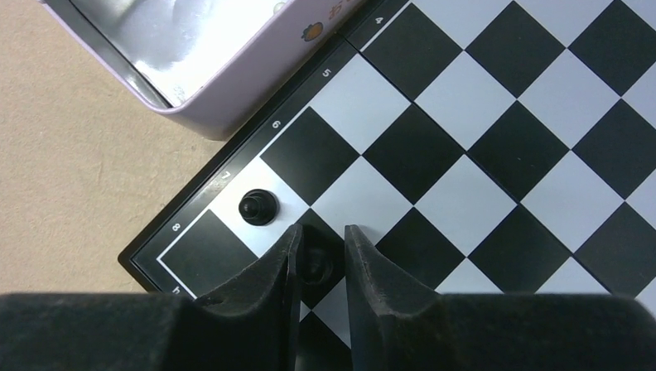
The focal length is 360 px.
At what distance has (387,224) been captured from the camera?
0.15 metres

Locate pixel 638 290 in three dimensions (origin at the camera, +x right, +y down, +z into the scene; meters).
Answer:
(0.132, 0.044, 0.150)

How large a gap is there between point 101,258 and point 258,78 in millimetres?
117

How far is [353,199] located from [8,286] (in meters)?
0.17

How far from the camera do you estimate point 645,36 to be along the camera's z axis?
15.6 cm

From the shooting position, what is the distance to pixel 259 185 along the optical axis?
0.16 m

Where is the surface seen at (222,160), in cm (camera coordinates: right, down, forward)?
(-4.7, -1.1, 16.0)

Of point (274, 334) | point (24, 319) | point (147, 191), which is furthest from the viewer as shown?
point (147, 191)

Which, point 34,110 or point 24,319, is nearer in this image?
point 24,319

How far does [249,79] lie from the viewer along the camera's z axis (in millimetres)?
144

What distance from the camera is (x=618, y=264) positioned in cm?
15.1

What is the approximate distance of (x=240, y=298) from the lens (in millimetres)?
74

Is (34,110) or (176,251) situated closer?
(176,251)

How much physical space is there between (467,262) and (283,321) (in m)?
0.09

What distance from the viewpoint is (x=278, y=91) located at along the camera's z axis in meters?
0.16

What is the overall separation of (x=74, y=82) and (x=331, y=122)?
0.13 metres

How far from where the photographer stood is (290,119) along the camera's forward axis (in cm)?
15.8

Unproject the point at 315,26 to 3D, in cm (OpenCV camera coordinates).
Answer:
(-0.5, -6.7, 15.3)

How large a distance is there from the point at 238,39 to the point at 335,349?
150mm

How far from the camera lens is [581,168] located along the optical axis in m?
0.15

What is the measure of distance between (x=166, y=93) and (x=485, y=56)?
148mm

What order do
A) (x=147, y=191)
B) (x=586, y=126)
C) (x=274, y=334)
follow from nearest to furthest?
(x=274, y=334) → (x=586, y=126) → (x=147, y=191)

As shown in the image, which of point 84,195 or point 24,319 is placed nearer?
point 24,319
